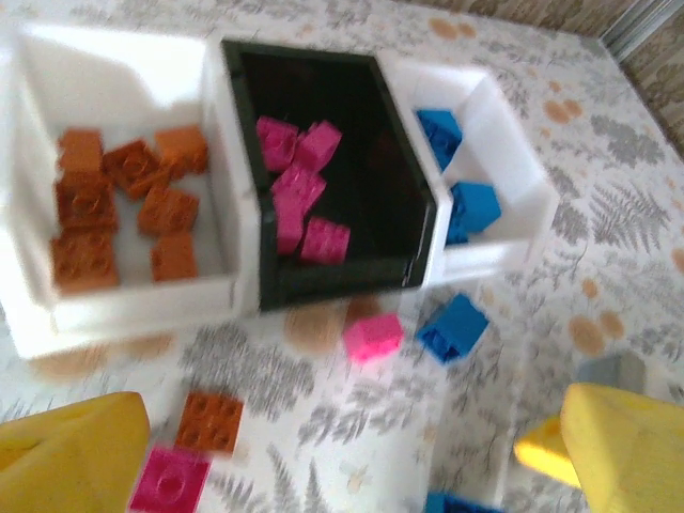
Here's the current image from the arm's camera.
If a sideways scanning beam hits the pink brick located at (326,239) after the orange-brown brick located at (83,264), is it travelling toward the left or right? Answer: Right
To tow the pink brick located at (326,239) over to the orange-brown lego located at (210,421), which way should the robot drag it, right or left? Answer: Left
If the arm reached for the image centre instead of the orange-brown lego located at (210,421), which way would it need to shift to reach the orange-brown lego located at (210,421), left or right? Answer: Left
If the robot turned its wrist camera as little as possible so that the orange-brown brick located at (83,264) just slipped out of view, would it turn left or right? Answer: Right
